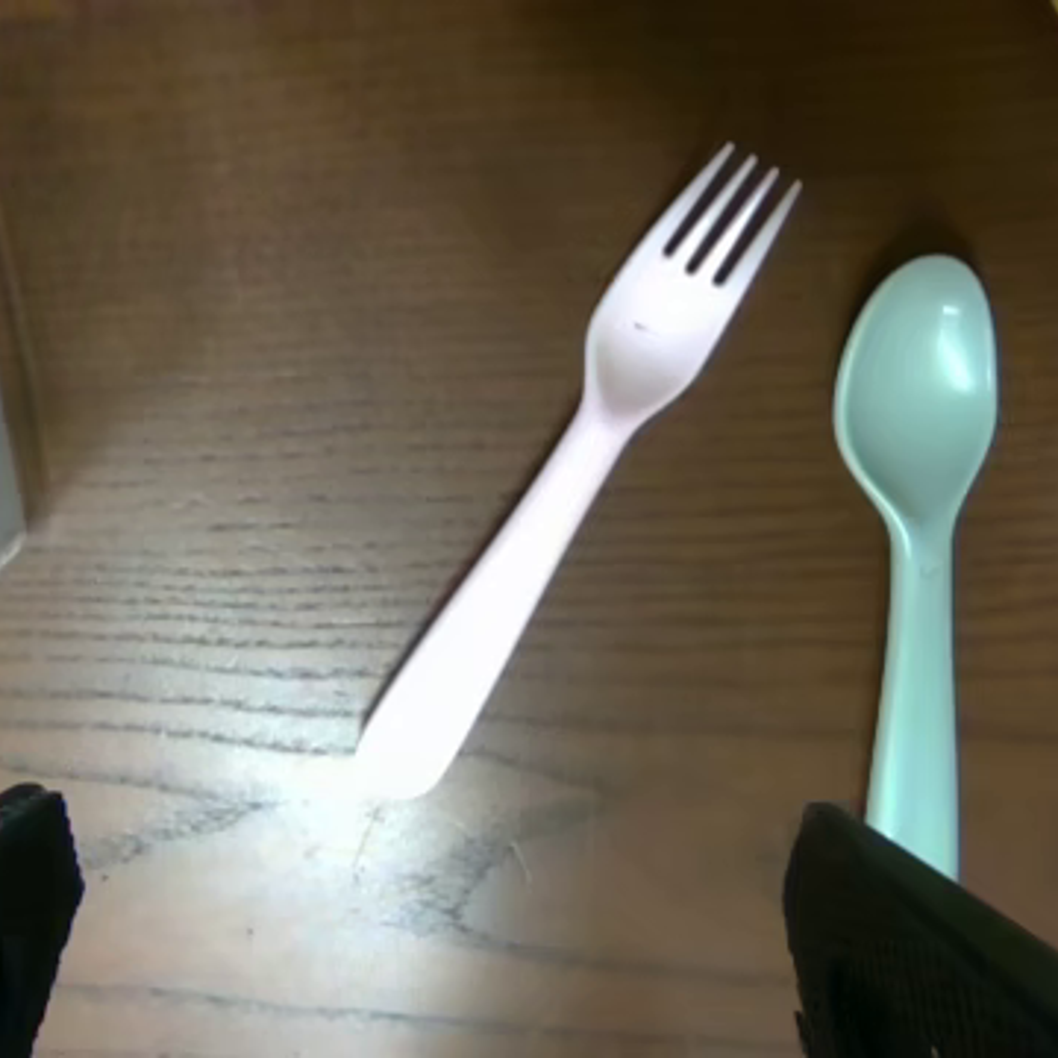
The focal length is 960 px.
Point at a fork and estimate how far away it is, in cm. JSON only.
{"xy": [671, 298], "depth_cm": 19.8}
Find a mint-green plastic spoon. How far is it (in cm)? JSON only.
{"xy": [918, 401], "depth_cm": 19.7}
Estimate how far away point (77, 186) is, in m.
0.201
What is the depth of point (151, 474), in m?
0.217
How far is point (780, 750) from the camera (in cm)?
22.8
